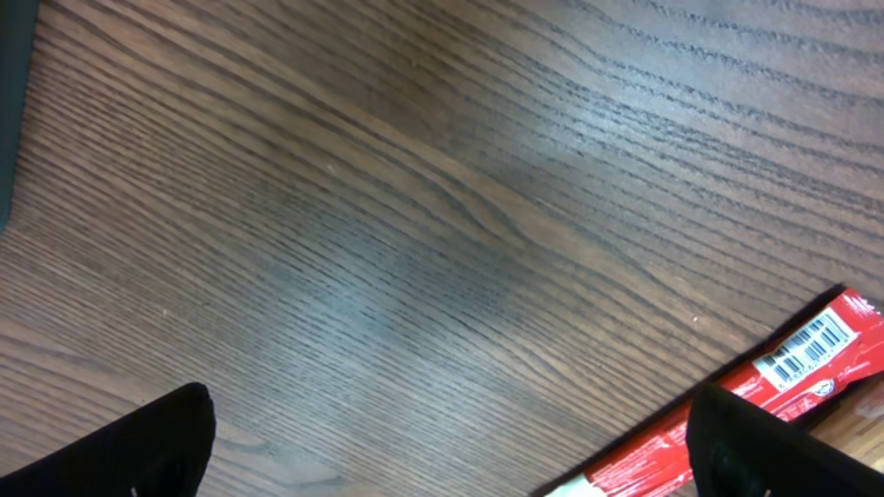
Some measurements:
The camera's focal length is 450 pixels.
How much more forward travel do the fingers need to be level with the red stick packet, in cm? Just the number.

5.9

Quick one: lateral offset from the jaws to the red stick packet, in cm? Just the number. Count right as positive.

14.2

